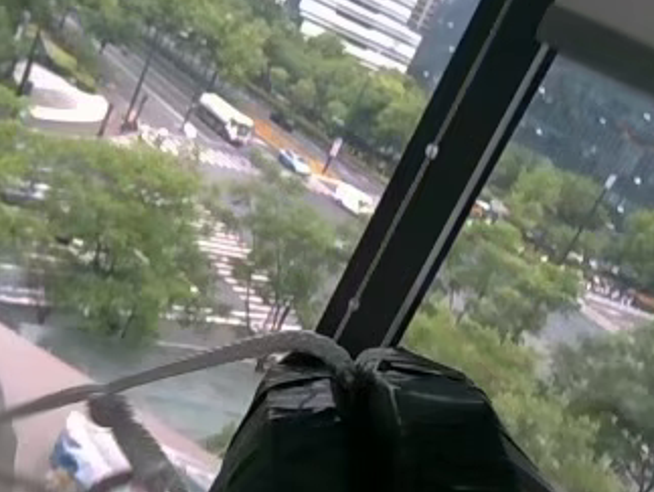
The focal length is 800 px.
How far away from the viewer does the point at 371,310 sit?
68.0 centimetres

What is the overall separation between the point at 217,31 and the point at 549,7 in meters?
0.412

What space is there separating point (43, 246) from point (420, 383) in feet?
2.922

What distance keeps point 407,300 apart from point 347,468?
61.2 centimetres

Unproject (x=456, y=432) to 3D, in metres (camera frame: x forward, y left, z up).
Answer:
(0.071, -0.011, -0.016)

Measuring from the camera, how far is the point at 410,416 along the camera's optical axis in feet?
0.239

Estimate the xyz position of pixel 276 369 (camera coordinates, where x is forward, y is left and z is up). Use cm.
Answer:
(9.1, 0.6, -1.4)

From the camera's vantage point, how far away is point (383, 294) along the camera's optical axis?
671 millimetres

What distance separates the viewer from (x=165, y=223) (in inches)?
35.86

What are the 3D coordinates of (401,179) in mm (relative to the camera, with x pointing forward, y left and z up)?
(651, -57, 51)

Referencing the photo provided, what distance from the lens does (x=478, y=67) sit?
595mm

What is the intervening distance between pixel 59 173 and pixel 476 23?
0.520 metres

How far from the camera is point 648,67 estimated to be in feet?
1.754

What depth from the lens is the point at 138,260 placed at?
92.2 cm

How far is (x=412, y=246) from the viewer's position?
65.8 centimetres

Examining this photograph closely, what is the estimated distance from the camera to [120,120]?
2.916 ft
